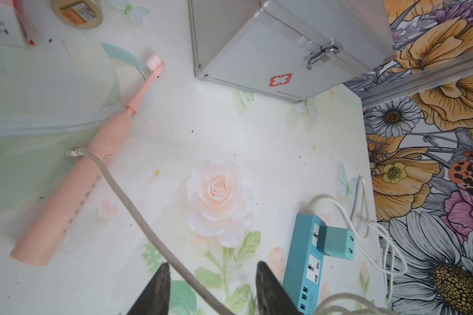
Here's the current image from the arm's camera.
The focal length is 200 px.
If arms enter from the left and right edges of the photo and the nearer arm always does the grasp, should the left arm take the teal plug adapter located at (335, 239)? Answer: no
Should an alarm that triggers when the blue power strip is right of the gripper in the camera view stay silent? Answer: no
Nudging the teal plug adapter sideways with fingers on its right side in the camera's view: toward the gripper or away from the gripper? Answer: toward the gripper
